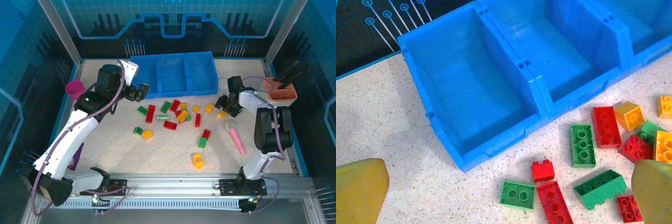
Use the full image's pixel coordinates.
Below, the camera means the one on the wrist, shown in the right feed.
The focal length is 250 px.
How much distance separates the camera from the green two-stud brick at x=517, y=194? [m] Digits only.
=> 0.351
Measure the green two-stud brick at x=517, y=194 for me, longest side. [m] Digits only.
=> 0.047
